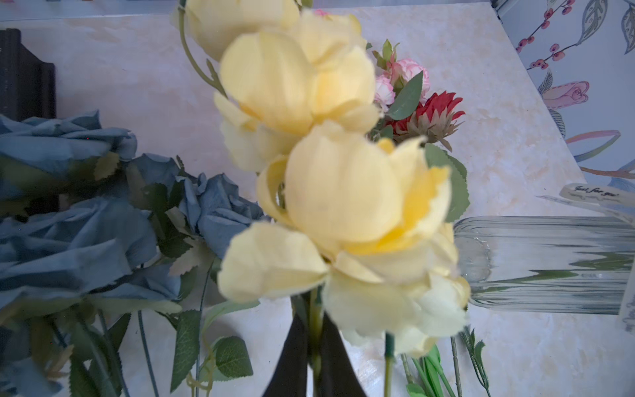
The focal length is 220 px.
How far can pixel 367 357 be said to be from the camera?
232 mm

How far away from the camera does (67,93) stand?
21.7 cm

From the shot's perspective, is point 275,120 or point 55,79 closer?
point 275,120

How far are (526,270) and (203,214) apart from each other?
11.44 inches

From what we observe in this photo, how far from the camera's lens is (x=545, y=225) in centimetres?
20.8

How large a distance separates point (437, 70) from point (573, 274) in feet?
1.046

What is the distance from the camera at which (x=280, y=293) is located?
0.067 metres

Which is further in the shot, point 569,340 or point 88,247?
point 569,340

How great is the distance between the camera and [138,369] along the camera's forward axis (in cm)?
18.4

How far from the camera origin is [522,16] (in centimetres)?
49.8

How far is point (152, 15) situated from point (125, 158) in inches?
8.10

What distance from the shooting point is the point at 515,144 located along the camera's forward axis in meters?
0.386

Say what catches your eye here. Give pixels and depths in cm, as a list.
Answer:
- blue roses (68, 223): 10.8 cm

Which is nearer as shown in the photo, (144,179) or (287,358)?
(287,358)

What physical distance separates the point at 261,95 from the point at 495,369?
0.394 meters

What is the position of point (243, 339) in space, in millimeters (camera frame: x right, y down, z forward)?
(-66, 128, 207)

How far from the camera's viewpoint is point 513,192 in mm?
358

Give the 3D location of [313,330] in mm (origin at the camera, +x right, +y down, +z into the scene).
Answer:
(-1, 44, 76)
